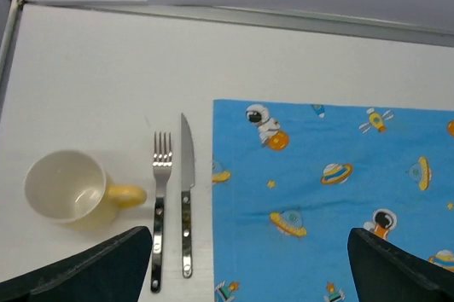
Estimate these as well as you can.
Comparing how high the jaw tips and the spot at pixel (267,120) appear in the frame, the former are lower.
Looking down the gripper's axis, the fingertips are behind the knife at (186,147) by 26.9 cm.
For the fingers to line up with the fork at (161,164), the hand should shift 13.4 cm left.
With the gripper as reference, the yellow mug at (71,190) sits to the left.
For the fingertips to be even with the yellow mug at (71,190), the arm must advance 18.4 cm.
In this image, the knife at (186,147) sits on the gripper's left.
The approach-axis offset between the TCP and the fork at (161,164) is 24.2 cm.
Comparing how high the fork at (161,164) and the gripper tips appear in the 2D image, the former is higher.
